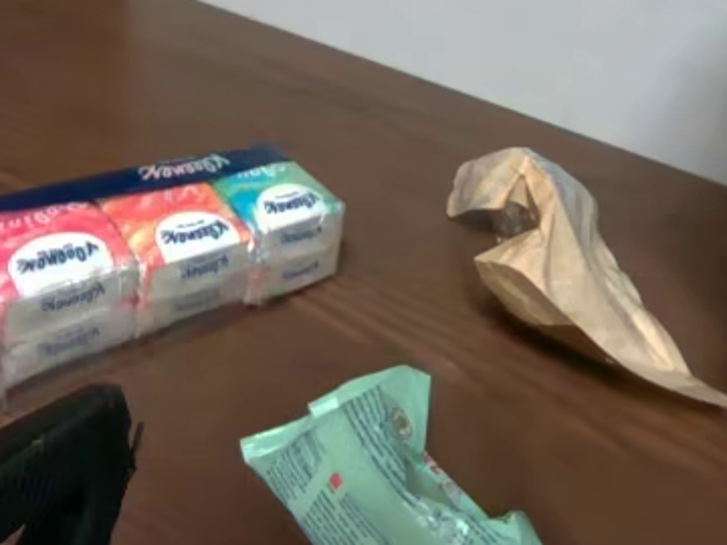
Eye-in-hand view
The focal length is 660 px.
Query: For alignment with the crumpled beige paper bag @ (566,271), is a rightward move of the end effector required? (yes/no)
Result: Yes.
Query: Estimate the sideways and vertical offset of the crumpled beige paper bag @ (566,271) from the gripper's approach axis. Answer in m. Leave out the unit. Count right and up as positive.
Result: 0.064, -0.122
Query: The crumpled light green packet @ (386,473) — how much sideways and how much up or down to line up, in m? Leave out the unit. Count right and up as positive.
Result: -0.021, -0.116
